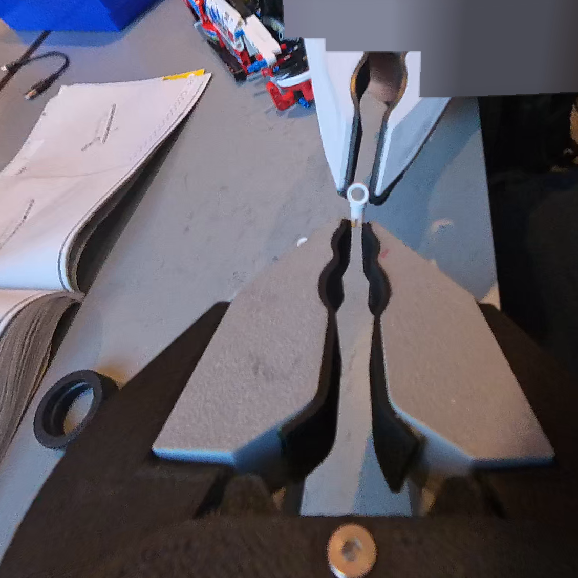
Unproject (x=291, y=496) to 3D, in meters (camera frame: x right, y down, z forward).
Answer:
(0.003, 0.092, 0.192)

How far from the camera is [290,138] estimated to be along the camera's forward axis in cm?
32.7

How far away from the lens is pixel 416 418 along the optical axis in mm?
68

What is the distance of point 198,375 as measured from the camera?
0.271 feet

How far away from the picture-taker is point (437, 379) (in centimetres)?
7.4

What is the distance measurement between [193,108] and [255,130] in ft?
0.292

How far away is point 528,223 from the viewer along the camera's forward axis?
297 millimetres

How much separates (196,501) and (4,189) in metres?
0.455

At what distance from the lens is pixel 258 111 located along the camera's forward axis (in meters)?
0.360

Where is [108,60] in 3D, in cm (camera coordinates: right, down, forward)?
(-21.3, -27.9, 52.6)

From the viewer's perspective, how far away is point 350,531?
5.4 centimetres

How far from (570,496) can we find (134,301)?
0.926 feet

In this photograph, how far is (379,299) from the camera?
101 millimetres

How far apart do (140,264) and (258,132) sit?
0.141 m

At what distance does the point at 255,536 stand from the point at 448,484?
0.027 meters

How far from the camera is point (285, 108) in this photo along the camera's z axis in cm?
34.7

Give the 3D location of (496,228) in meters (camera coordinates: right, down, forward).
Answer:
(0.169, -0.050, 0.310)
